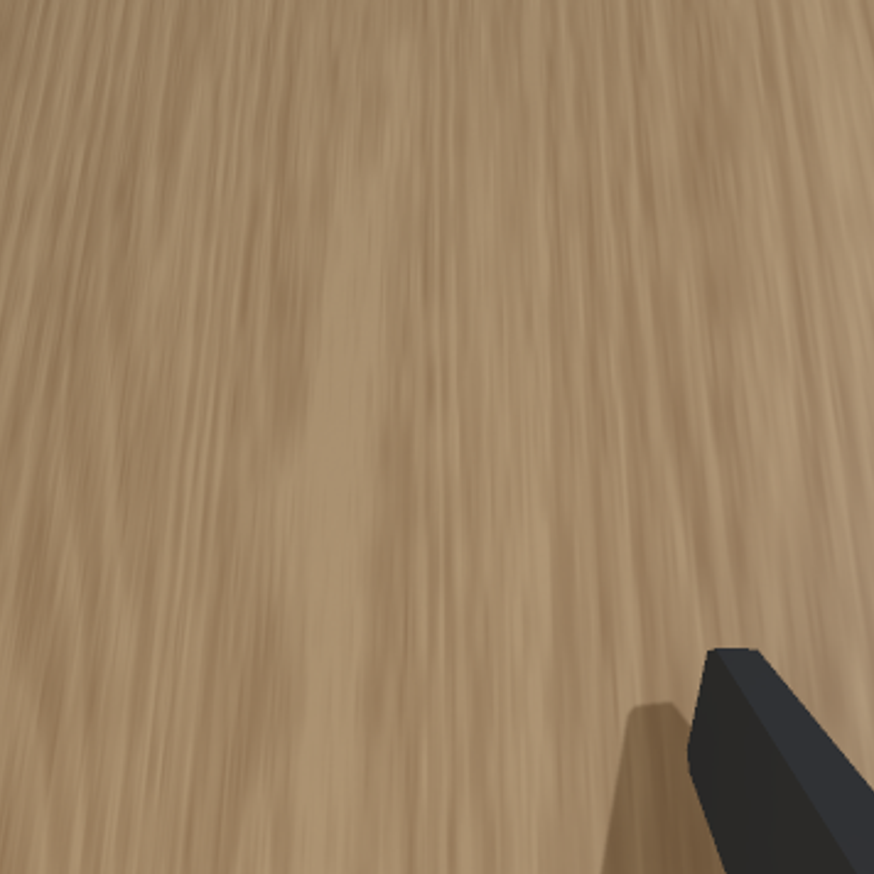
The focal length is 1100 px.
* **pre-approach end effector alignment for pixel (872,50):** 8.2 cm right and 5.6 cm up
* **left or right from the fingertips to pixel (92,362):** left
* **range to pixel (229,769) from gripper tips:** 2.5 cm
